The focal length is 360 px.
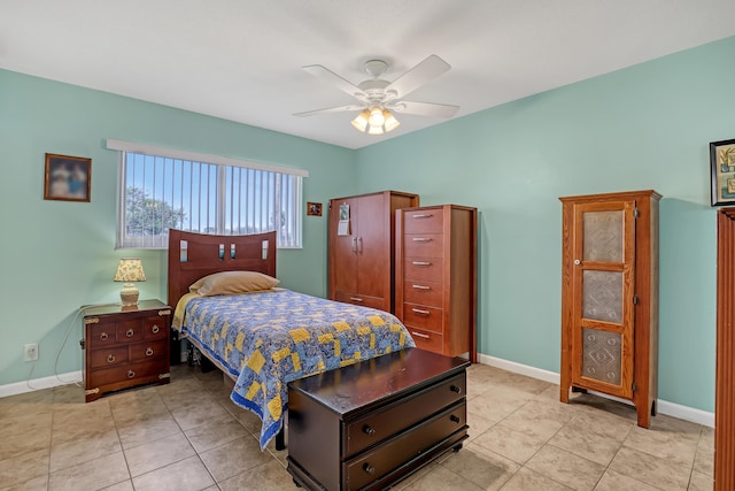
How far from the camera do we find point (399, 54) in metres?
2.56

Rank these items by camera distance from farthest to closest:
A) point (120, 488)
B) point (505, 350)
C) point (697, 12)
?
point (505, 350) > point (697, 12) > point (120, 488)

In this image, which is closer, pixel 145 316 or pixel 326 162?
pixel 145 316

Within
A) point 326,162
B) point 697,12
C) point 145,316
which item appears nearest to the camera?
point 697,12

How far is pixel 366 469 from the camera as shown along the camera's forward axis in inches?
65.9

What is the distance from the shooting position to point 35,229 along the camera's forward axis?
3.00 metres

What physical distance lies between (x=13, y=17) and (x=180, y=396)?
9.04ft

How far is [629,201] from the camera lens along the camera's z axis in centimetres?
247

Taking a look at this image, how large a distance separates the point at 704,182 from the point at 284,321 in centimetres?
299

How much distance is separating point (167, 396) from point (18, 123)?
2.50 meters

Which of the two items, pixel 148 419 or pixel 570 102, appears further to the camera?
pixel 570 102

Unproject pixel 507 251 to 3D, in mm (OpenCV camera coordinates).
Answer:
(1367, 56, 3553)

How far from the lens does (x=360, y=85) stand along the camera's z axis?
8.46 ft

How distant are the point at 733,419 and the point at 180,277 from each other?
3.86m

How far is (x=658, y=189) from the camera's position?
2.66m

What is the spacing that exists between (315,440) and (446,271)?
2.13 meters

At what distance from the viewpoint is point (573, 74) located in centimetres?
291

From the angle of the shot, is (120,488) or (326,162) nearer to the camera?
(120,488)

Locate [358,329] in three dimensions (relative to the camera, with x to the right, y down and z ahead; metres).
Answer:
(-0.06, 0.54, 2.34)

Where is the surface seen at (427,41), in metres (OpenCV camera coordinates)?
(0.40, -1.35, 2.41)

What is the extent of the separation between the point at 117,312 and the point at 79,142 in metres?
1.56

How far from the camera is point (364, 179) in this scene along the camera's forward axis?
204 inches

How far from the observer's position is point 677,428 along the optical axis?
2.42m
